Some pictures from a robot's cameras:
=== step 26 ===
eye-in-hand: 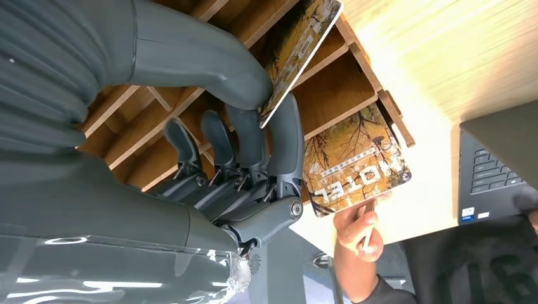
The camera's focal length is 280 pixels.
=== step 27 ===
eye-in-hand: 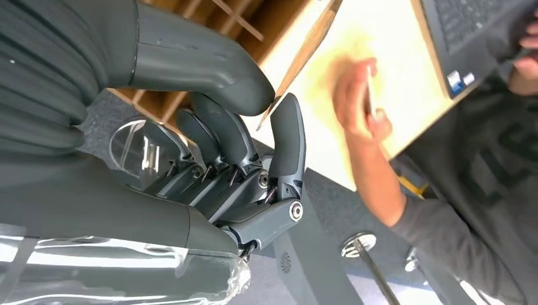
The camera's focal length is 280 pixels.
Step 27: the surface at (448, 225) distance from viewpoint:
46.8 cm.
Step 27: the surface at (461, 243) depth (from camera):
46.2 cm.
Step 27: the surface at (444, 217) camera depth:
47.1 cm.
